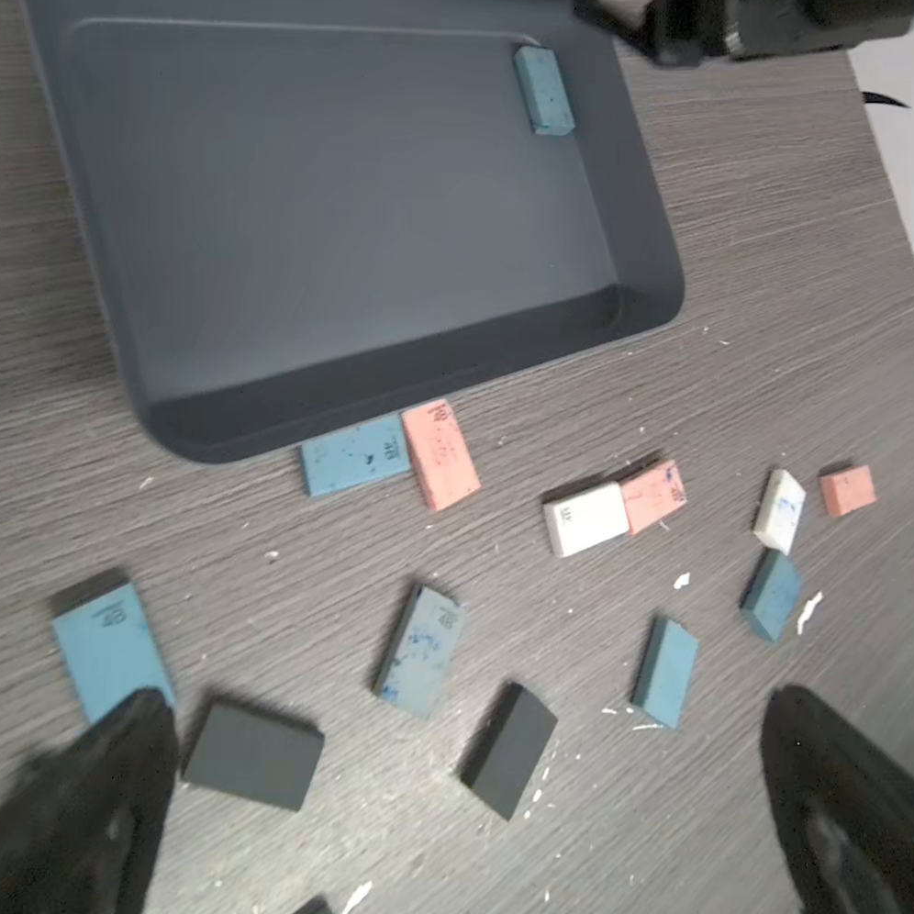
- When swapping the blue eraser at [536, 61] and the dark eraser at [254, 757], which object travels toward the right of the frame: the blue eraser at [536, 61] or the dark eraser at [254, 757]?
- the dark eraser
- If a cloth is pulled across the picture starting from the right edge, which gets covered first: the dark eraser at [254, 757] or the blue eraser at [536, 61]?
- the blue eraser
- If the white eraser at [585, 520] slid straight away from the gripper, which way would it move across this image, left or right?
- right
